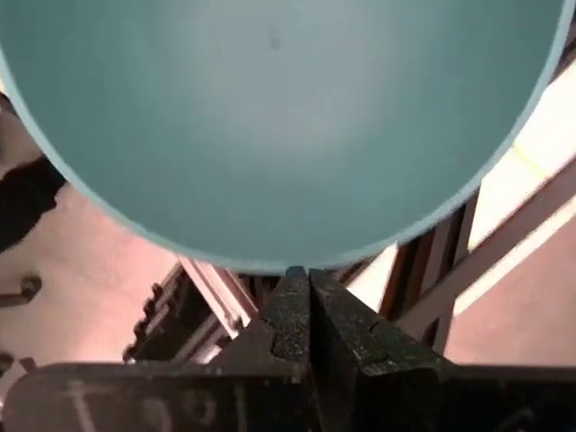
distance camera pixel (354, 375)
In m, please. I'd say 0.06 m.
Pixel (39, 334) is it farther from camera than pixel (190, 305)? Return a boolean. true
Report the depth value at pixel (511, 333). In m, please. The depth is 1.44 m.
Say the depth of pixel (64, 216). In m, please. Approximately 1.11 m.
Give me the depth of pixel (148, 276). In m, please. Its depth is about 1.22 m.
